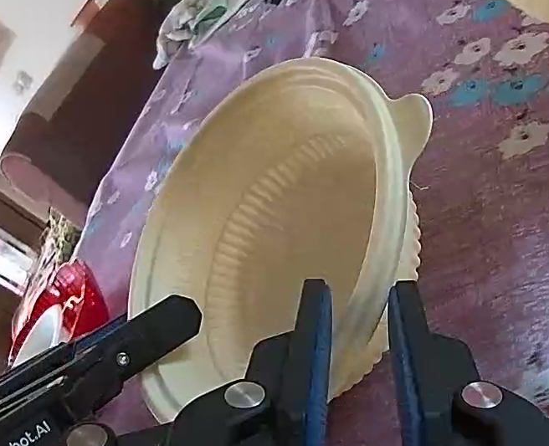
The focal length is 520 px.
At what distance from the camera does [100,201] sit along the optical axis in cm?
63.4

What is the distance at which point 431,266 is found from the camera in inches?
7.34

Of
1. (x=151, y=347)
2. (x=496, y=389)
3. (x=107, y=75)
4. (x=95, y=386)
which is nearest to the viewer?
(x=496, y=389)

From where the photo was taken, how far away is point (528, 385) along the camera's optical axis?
0.129m

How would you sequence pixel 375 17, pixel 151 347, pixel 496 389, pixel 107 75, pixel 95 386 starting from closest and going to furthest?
pixel 496 389
pixel 95 386
pixel 151 347
pixel 375 17
pixel 107 75

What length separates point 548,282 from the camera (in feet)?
0.468

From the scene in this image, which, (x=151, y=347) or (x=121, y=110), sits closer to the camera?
(x=151, y=347)

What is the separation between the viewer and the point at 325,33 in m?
0.378

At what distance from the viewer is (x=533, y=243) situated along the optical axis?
154 mm

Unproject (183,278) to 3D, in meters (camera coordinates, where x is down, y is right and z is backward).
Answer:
(0.024, -0.040, -0.222)

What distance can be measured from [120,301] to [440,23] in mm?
330

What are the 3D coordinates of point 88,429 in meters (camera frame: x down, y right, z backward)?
(0.034, -0.031, -0.076)

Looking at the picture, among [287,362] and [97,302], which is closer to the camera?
[287,362]

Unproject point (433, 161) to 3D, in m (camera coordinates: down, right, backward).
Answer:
(-0.026, 0.070, -0.217)

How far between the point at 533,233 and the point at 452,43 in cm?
13.8

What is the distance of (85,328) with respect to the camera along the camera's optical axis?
13.56 inches

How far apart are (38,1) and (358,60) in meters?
2.409

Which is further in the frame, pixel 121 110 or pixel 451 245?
pixel 121 110

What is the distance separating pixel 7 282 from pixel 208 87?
3.223 m

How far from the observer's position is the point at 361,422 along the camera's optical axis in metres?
0.174

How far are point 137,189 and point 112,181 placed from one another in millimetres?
101

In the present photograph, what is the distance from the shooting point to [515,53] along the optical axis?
209mm

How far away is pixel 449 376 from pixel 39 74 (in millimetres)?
2913
